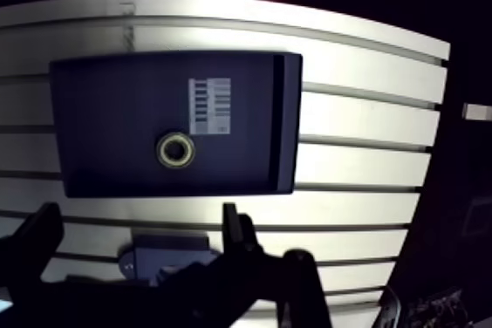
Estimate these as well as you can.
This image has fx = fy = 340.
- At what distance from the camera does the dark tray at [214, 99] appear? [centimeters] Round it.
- ~29 cm
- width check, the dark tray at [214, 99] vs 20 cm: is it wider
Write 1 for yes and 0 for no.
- 0
